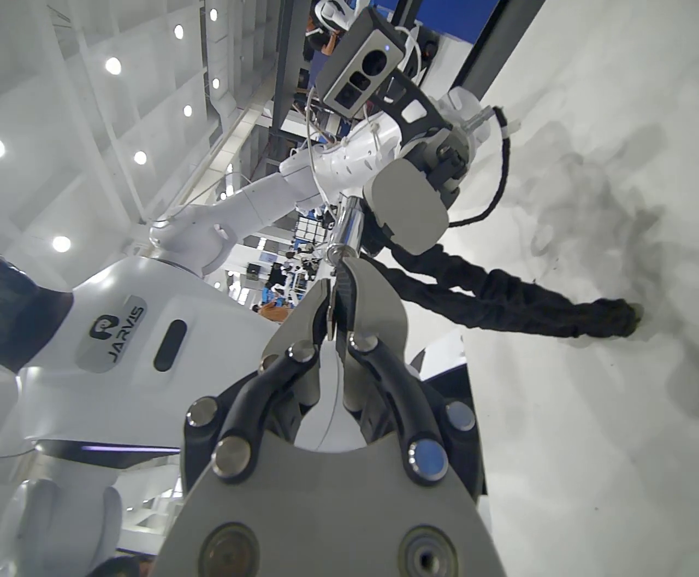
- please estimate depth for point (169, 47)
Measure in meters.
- 3.827m
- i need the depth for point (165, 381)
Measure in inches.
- 12.6in
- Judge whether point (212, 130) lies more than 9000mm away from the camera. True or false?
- false
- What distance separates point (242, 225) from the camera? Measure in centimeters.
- 50.9cm
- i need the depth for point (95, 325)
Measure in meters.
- 0.304m
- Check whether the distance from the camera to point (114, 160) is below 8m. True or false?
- true
